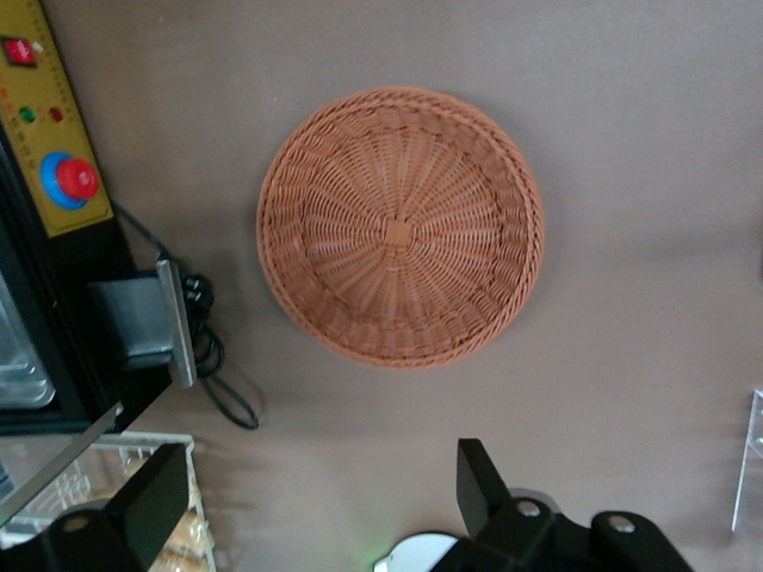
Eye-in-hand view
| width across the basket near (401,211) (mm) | 289 |
